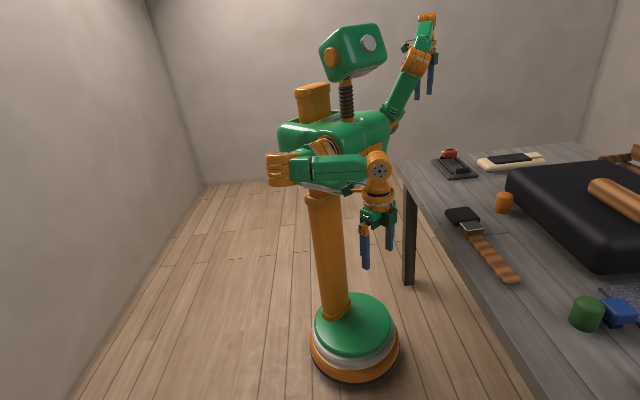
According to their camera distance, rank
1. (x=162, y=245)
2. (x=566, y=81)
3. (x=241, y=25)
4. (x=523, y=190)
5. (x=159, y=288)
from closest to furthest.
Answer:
1. (x=523, y=190)
2. (x=159, y=288)
3. (x=162, y=245)
4. (x=241, y=25)
5. (x=566, y=81)

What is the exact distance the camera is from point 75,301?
5.263ft

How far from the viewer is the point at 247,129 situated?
3161mm

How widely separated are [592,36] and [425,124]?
5.190 feet

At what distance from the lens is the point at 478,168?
1.45 metres

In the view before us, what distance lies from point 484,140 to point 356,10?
1790 mm

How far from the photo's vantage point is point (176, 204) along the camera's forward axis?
279.5 cm

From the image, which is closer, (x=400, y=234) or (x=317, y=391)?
(x=317, y=391)

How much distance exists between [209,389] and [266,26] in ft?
8.73

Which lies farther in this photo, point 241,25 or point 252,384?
point 241,25

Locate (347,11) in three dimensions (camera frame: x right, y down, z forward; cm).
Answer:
(23.1, -158.4, 271.3)

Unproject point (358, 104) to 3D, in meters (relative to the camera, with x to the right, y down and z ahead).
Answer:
(0.368, -0.912, 3.083)

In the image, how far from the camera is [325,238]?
1259 mm

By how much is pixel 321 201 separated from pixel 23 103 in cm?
142.2

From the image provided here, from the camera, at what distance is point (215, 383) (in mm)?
1485

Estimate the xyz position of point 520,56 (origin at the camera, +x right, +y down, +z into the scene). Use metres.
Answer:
(1.819, -1.302, 2.929)

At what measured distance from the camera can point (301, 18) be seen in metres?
2.73

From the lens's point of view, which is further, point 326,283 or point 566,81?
point 566,81

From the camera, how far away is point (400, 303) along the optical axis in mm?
1779

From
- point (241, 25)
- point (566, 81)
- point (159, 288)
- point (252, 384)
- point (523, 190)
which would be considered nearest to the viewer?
point (523, 190)

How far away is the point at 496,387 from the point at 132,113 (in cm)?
265.3

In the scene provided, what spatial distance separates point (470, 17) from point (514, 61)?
59.9cm

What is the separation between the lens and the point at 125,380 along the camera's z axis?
5.076 ft
